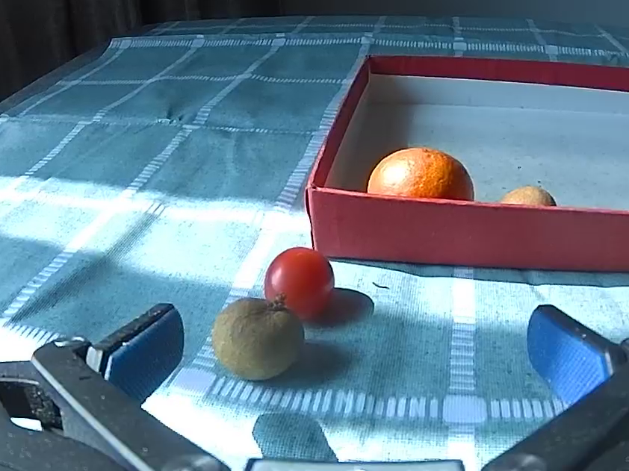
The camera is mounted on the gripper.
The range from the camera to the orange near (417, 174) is 22.2 centimetres.
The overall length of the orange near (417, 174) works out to 3.9 centimetres.
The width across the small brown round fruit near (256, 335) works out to 3.0 centimetres.
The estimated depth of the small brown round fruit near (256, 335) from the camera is 16.7 centimetres.
